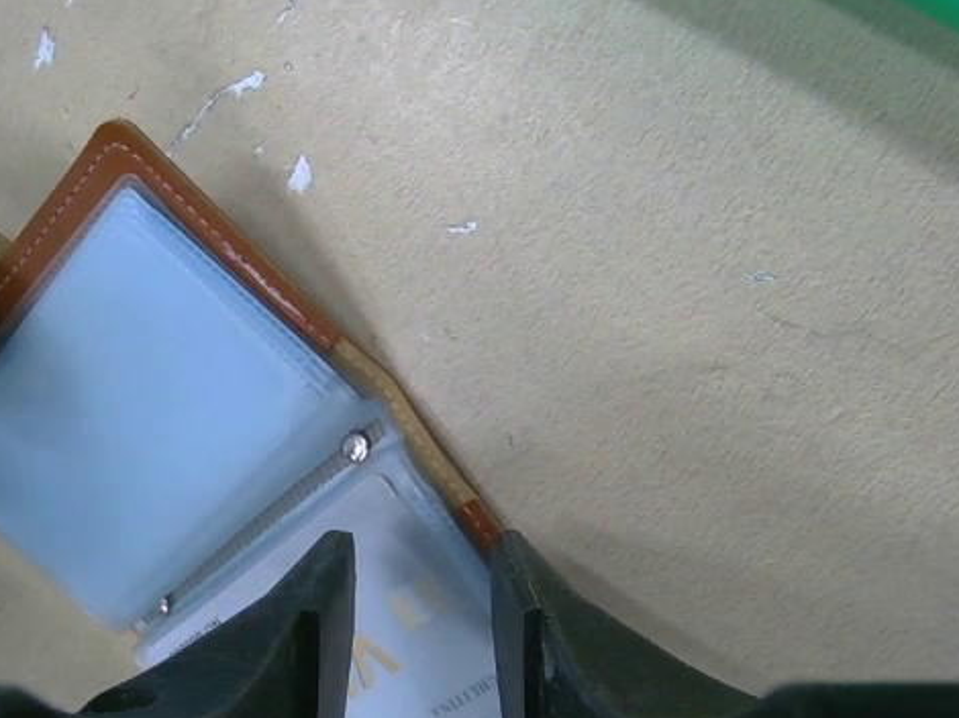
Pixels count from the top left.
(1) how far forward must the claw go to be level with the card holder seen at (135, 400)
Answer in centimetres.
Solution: Estimated 3.1 centimetres.
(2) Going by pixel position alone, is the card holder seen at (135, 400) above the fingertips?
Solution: Yes.
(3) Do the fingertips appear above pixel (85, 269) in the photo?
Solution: No.
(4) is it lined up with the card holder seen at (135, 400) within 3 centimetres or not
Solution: No.
